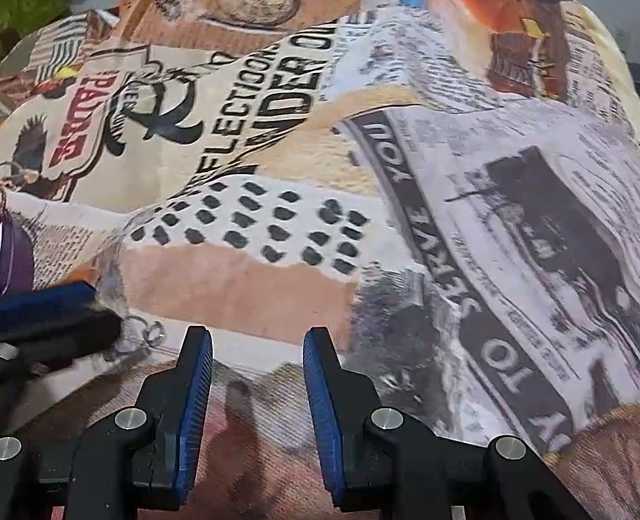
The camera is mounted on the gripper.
How far from the camera would you say pixel (101, 375) is? Tell me briefly. Answer: The camera depth at pixel (101, 375) is 0.151 metres.
Looking at this photo, what's the depth of pixel (63, 94)? Answer in a sentence. Answer: As far as I can tell, pixel (63, 94) is 0.322 metres from the camera.
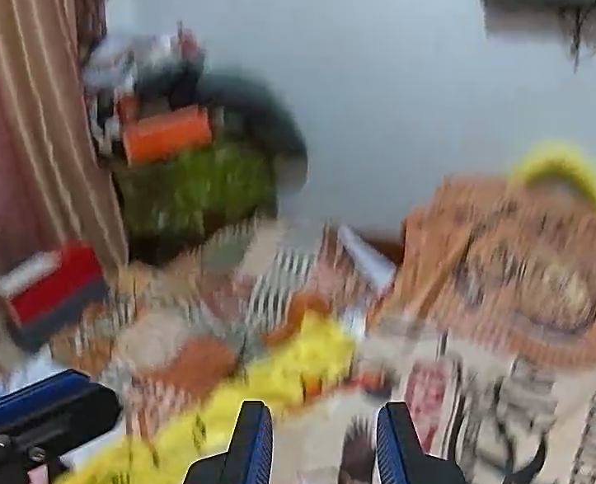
How far from the camera would you say pixel (592, 143) is? Tell me briefly. Answer: The camera depth at pixel (592, 143) is 1.265 metres.
Looking at this photo, what's the depth of pixel (584, 23)? Answer in a sentence. Answer: As far as I can tell, pixel (584, 23) is 1.139 metres from the camera.
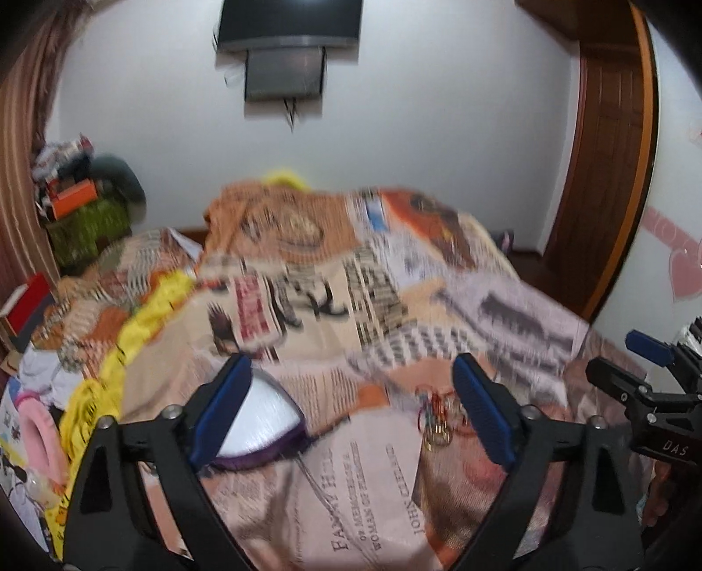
How far from the camera would you say pixel (251, 178) is? Tell me briefly. Answer: The camera depth at pixel (251, 178) is 1.338 metres.
Looking at this photo, what's the depth of pixel (524, 109)? Answer in a sentence. Answer: As far as I can tell, pixel (524, 109) is 1.263 metres from the camera.
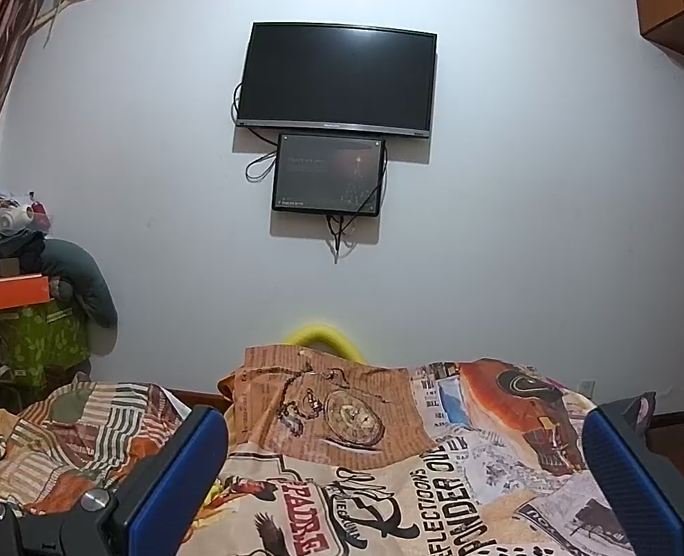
How far from the camera would you say pixel (422, 136) is? Tell me briefly. Answer: The camera depth at pixel (422, 136) is 1.507 metres.
Looking at this photo, what's the depth of pixel (94, 334)? Answer in a sentence. Answer: As far as I can tell, pixel (94, 334) is 1.664 metres from the camera.
